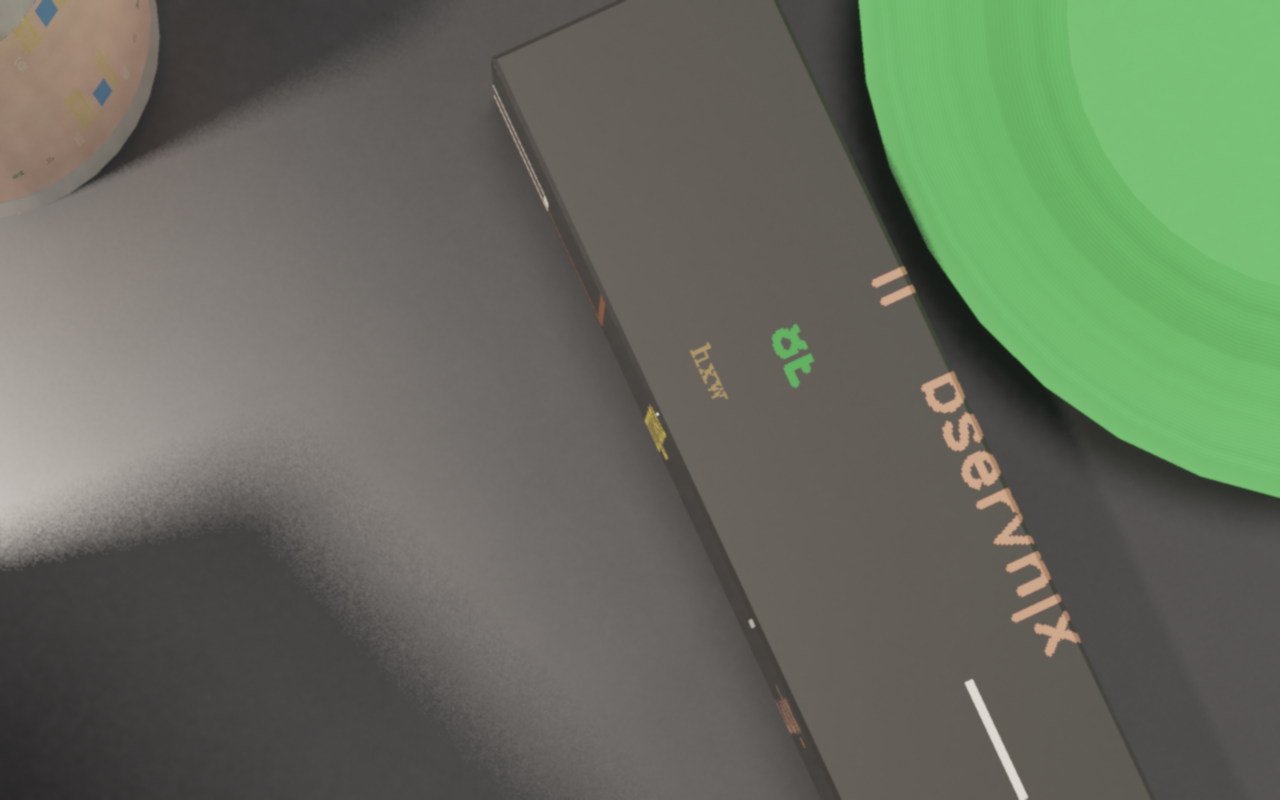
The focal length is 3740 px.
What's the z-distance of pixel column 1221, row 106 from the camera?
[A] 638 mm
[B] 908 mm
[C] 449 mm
A
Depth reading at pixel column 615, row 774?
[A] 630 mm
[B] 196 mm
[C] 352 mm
A
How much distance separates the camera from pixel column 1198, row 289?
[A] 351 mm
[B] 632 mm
B
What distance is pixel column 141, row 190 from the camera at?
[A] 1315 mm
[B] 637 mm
B
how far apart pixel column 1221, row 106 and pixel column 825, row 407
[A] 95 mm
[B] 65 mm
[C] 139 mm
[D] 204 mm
A
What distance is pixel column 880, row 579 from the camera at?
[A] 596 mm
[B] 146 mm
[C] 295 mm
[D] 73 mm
A
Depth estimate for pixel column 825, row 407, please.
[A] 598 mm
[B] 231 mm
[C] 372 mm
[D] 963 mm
A
